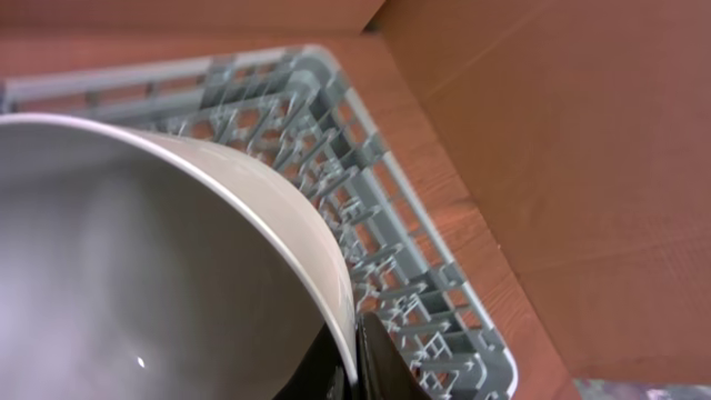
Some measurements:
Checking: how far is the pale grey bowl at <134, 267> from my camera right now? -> 13.9 cm.
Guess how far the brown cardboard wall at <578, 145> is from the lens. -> 50.4 cm.
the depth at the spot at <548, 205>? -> 56.0 cm.
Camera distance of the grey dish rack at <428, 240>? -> 44.7 cm.
